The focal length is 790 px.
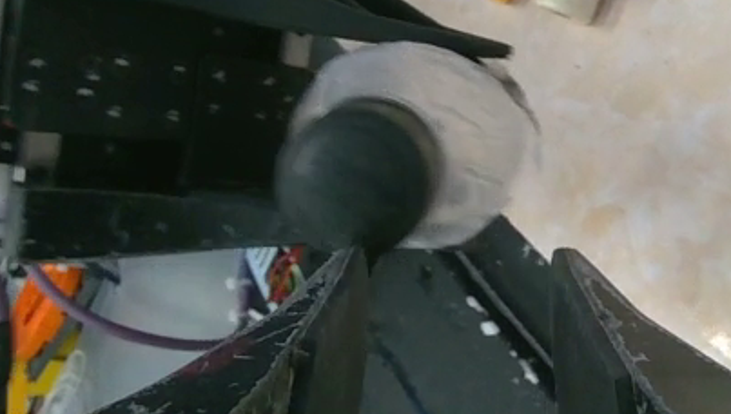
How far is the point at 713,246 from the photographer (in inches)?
10.70

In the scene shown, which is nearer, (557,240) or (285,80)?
(285,80)

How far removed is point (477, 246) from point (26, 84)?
22.8cm

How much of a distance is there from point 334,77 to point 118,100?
0.273ft

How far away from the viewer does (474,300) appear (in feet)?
1.231

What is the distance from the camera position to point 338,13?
211 millimetres

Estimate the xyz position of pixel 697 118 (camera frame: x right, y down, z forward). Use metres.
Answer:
(0.128, -0.034, 0.287)

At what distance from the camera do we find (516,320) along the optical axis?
1.155 ft

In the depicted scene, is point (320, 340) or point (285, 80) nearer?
point (320, 340)

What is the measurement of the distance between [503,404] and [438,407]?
0.141 feet

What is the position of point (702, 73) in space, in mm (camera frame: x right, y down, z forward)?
(131, -52, 288)

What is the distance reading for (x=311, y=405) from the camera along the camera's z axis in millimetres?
91

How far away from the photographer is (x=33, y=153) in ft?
0.740

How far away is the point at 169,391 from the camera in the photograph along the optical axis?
0.087 meters

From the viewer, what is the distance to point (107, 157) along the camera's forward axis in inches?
9.47

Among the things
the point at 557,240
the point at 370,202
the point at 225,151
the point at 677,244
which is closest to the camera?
the point at 370,202

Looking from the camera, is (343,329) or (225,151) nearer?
(343,329)

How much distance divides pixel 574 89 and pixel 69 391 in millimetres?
672

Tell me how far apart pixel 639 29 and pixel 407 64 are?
0.182 metres

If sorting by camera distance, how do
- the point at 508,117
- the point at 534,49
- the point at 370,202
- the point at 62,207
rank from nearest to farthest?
the point at 370,202
the point at 508,117
the point at 62,207
the point at 534,49

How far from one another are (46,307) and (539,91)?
63.1cm

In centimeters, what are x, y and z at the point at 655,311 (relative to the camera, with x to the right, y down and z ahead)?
(11.0, 4.0, 28.9)

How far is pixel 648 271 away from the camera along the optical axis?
0.294 m
